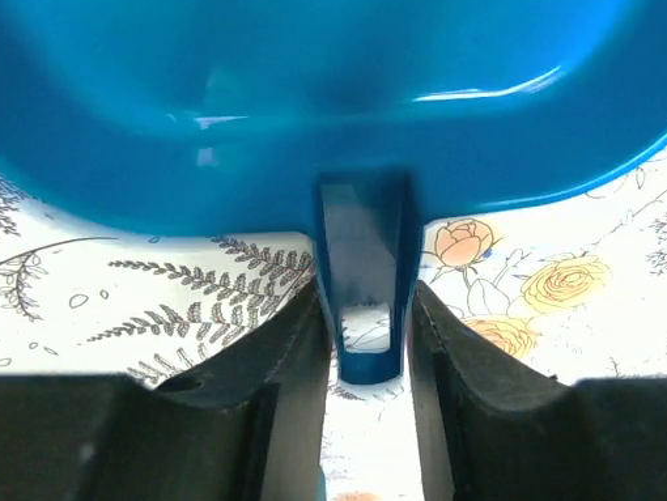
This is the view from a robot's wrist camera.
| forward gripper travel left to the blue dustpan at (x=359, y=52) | 0.2 in |
